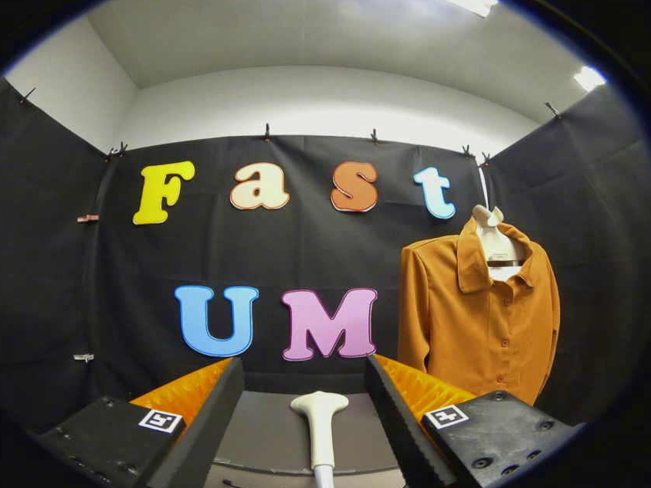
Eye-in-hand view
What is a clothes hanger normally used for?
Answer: Hanging up clothes.
the depth at the point near <320, 422>, in m? Answer in a sentence.
Answer: It's about 0.319 meters away.
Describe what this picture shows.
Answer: A robot gripper faces a black cloth backdrop with colourful letters reading "Fast UM", with an orange-brown shirt hanging on the right and a white-handled object between the jaws.
How far away does the point at <272, 135> sit from the point where this was shot, in m? Tell me briefly.
Answer: Approximately 1.038 meters.
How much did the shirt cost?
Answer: Can't tell from the photo.
